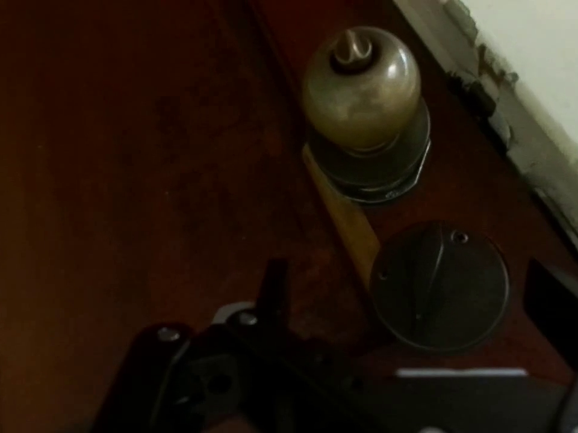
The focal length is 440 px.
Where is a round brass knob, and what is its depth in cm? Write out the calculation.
Pixel: (363, 77)
Endpoints: (321, 134), (401, 42)
Size in the image = sqrt((401 - 321)^2 + (134 - 42)^2) = 122 px
Actual size: about 5.2 cm
Distance = focal length * actual size / size in the image = 440 * 5.2 / 122 = 18.8 cm
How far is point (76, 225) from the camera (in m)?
0.302
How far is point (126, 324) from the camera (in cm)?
26.5
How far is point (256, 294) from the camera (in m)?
0.250
